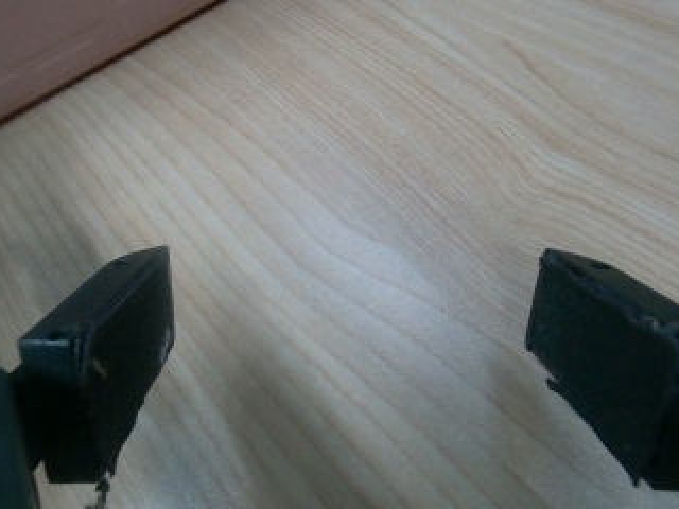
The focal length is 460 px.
The estimated depth of the spot at pixel <119, 329> from the camera is 6 cm.
Straight-line distance, the spot at pixel <119, 329> to the spot at pixel <238, 323>: 6 cm.
For the spot at pixel <677, 83> versus the spot at pixel <238, 323>, the deeper object is the spot at pixel <677, 83>.
From where the picture was taken, the spot at pixel <49, 174> is about 16 cm away.
The vector from the spot at pixel <128, 331> to the spot at pixel <215, 382> has a length of 5 cm.
From where the picture was taken, the spot at pixel <215, 382> is about 11 cm away.
Checking the spot at pixel <372, 486> against the spot at pixel <128, 331>, the farther from the camera turns out to be the spot at pixel <372, 486>.
